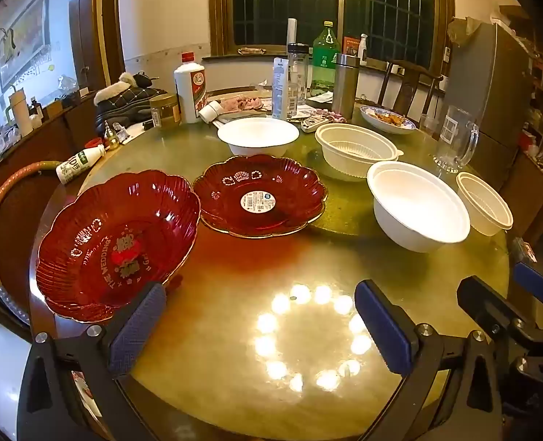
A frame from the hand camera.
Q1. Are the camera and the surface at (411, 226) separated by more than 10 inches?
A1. no

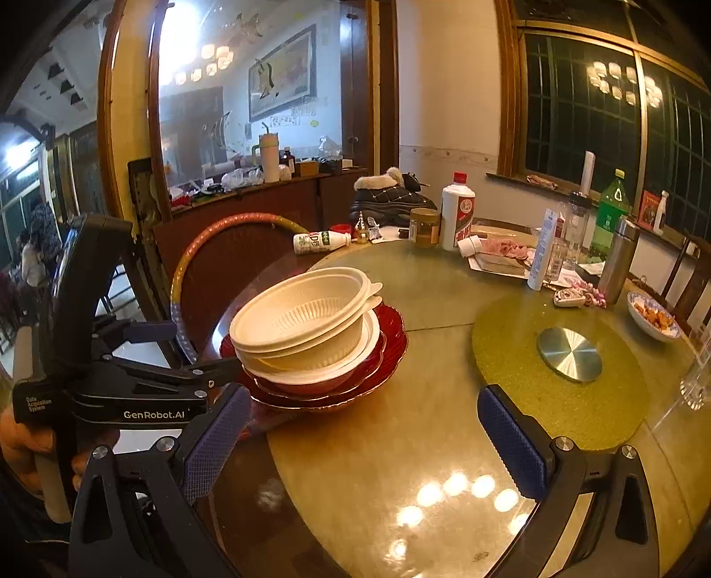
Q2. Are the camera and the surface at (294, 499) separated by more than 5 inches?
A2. yes

